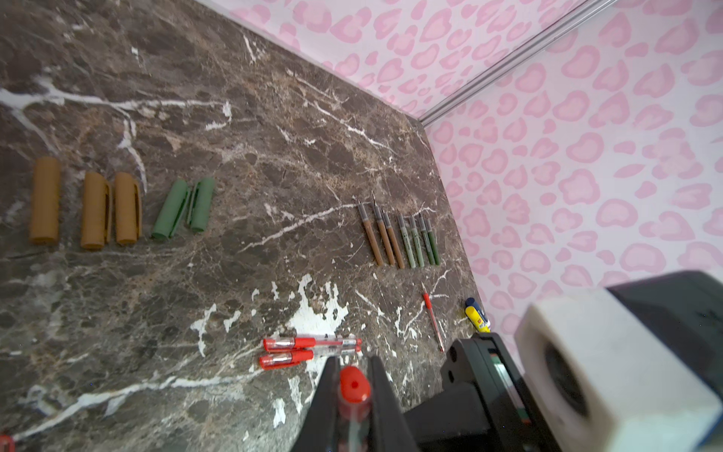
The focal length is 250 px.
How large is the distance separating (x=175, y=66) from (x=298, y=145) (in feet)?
0.560

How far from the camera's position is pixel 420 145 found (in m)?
0.789

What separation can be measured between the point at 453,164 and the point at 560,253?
39.3 centimetres

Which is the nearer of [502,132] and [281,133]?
[281,133]

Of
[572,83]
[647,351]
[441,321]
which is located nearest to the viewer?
[647,351]

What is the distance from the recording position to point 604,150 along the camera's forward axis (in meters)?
0.626

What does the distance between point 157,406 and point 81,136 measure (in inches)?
8.72

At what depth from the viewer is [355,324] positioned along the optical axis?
375 mm

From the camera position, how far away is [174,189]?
248 millimetres

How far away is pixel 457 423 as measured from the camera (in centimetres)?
11.3

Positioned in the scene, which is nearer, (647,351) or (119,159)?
(647,351)

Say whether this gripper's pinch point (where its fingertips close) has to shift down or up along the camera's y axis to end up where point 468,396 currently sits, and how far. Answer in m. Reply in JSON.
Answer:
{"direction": "down", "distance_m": 0.026}

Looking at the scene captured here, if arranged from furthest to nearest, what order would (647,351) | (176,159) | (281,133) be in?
1. (281,133)
2. (176,159)
3. (647,351)

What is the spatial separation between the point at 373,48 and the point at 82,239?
57.7 cm

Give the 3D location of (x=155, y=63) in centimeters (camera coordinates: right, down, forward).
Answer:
(-21.9, -16.9, 28.0)

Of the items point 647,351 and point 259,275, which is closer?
point 647,351

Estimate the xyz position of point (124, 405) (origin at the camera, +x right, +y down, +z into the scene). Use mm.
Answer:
(-171, 126, 188)

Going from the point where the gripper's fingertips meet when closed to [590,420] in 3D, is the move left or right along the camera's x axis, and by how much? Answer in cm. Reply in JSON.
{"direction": "right", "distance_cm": 5.7}

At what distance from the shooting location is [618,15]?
593 millimetres

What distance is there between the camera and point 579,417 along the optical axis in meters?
0.064

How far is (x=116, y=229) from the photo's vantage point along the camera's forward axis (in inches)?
8.26

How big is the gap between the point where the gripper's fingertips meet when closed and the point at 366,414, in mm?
28

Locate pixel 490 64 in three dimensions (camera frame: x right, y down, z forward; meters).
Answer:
(0.391, -0.430, 0.721)

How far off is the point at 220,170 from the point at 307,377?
250mm

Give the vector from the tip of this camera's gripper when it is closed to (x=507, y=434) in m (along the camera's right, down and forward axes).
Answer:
(0.066, 0.033, 0.012)

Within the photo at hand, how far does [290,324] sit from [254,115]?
0.886 feet

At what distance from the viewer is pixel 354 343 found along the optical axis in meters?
0.354
